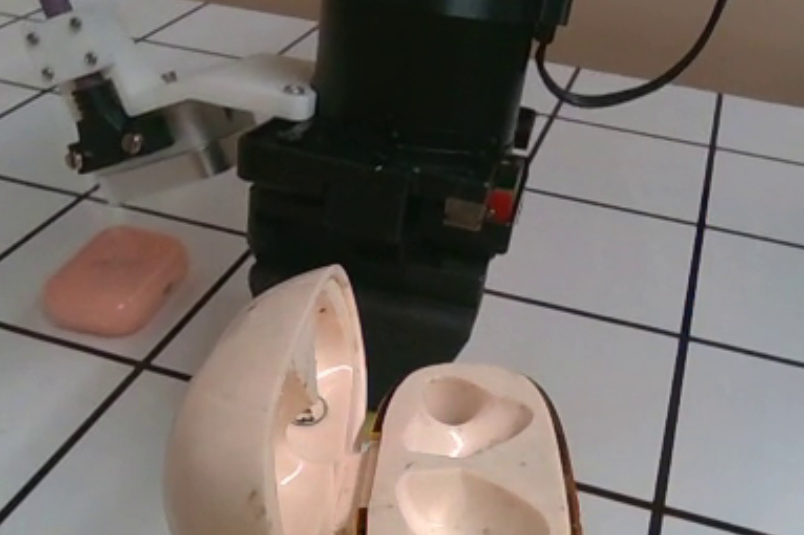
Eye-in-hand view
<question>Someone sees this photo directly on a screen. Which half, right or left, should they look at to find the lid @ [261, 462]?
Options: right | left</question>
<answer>left</answer>
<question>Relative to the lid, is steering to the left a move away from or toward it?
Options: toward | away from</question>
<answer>toward</answer>
